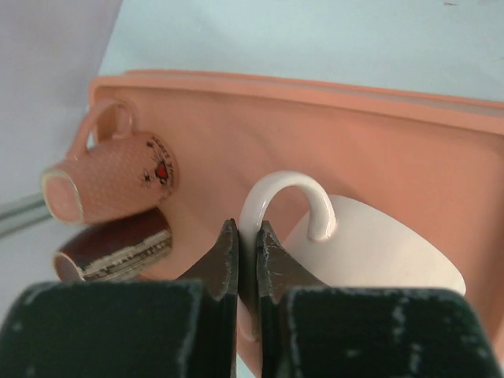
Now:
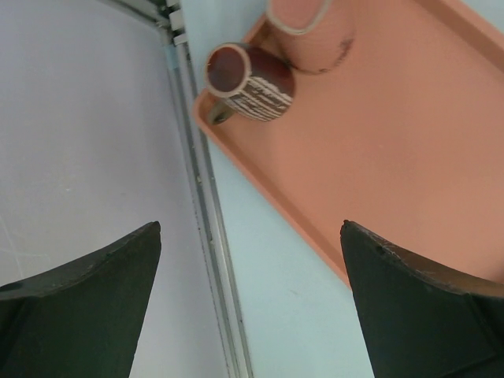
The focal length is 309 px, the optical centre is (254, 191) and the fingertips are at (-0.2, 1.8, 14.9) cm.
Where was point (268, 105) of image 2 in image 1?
[136, 262]
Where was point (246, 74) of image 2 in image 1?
[78, 271]
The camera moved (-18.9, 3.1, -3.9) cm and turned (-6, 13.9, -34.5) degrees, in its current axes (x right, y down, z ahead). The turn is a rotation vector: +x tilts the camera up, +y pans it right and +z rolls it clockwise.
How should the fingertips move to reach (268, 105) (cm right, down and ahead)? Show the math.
Match in image 1: (136, 262)
Lens distortion: small
Without the rotation = (136, 262) rotated by (6, -13.9, 34.5) degrees = (31, 124)
Disparity in x = 31 − 268 = -237 px
Pixels from centre = 31 − 254 = -223 px
Depth = (focal length × move right − pixels from centre × move ahead) / disparity = (309 × (-18.9) − (-223) × (-3.9)) / (-237) = (-5840.1 − 869.7) / (-237) = -6709.8 / (-237) = 28.3 cm
Right of the camera = (x − centre x) × depth / focal length = (268 − 254) × 28.3 / 309 = 1.3 cm
Down from the camera = (y − centre y) × depth / focal length = (105 − 191) × 28.3 / 309 = -7.9 cm
Offset = (right, down, depth) − fingertips = (1.3, -7.9, 28.3) − (-0.2, 1.8, 14.9) = (1.5, -9.7, 13.4) cm
Between the fingers? no
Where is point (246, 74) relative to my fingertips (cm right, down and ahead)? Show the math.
Match in image 1: (78, 271)
Lens distortion: small
Without the rotation = (78, 271) rotated by (6, -13.9, 34.5) degrees = (-44, 91)
Disparity in x = -44 − 246 = -290 px
Pixels from centre = -44 − 254 = -298 px
Depth = (focal length × move right − pixels from centre × move ahead) / disparity = (309 × (-18.9) − (-298) × (-3.9)) / (-290) = (-5840.1 − 1162.2) / (-290) = -7002.3 / (-290) = 24.1 cm
Right of the camera = (x − centre x) × depth / focal length = (246 − 254) × 24.1 / 309 = -0.6 cm
Down from the camera = (y − centre y) × depth / focal length = (74 − 191) × 24.1 / 309 = -9.1 cm
Offset = (right, down, depth) − fingertips = (-0.6, -9.1, 24.1) − (-0.2, 1.8, 14.9) = (-0.4, -10.9, 9.2) cm
Between the fingers? no
